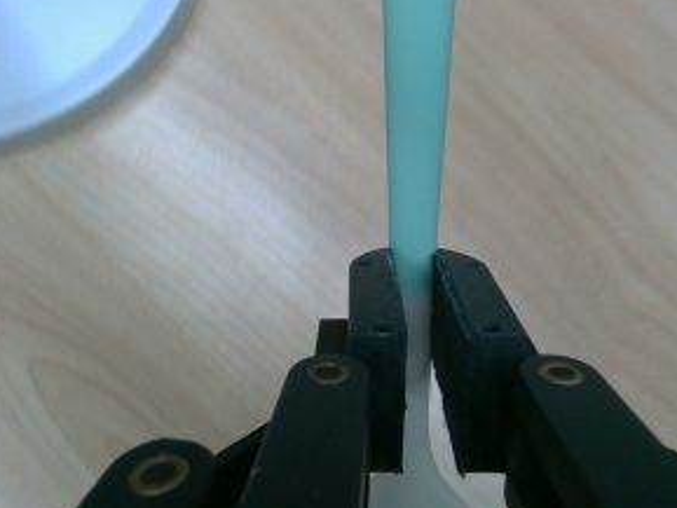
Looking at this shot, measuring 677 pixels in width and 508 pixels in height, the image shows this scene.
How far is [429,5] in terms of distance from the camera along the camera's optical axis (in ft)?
0.247

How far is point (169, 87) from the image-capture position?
21.5 centimetres

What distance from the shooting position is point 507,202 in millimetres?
217

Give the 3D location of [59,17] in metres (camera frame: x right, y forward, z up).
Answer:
(-0.109, 0.207, 0.093)

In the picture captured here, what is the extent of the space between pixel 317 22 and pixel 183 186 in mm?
95

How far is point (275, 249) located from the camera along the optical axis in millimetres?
204

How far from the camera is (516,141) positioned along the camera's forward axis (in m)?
0.225

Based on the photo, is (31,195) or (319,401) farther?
(31,195)

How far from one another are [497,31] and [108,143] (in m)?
0.180

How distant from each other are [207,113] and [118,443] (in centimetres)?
13.1

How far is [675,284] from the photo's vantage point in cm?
21.6

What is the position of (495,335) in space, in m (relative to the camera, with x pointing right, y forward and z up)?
(0.023, 0.074, -0.012)

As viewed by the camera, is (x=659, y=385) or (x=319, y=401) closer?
(x=319, y=401)

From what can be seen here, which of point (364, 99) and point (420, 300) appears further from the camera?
point (364, 99)

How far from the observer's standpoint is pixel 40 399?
18.5 centimetres

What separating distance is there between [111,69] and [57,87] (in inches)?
0.82

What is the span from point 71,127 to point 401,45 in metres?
0.172

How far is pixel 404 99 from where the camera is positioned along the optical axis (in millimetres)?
82

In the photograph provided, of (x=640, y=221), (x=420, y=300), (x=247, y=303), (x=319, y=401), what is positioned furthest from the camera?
(x=640, y=221)

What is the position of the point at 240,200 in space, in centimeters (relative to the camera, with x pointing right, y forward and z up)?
(-3.9, 20.7, 2.2)

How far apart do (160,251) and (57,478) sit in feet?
0.282

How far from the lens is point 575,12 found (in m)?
0.245

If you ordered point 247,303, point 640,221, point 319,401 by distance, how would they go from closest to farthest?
point 319,401 < point 247,303 < point 640,221
